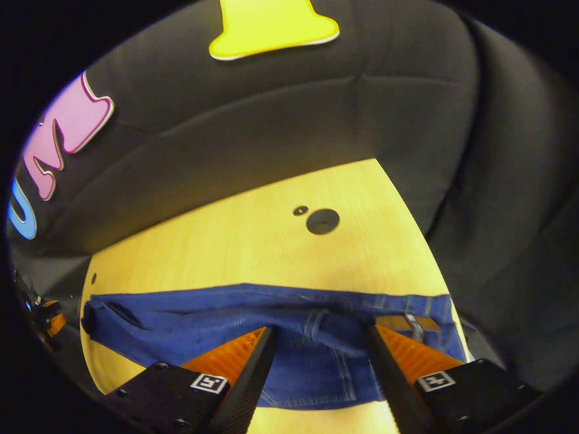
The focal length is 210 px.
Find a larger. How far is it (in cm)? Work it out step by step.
Position in the image: (322, 221)
Edges: (306, 221), (339, 221)
Span in pixels = 339 - 306 = 33 px
Actual span ≈ 5.2 cm
Distance = focal length * actual span / span in pixels = 210 * 5.2 / 33 = 33.1 cm
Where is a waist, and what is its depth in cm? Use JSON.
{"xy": [355, 311], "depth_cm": 22.7}
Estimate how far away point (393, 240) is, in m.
0.28
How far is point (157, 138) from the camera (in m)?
0.22
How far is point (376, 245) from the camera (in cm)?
27.8
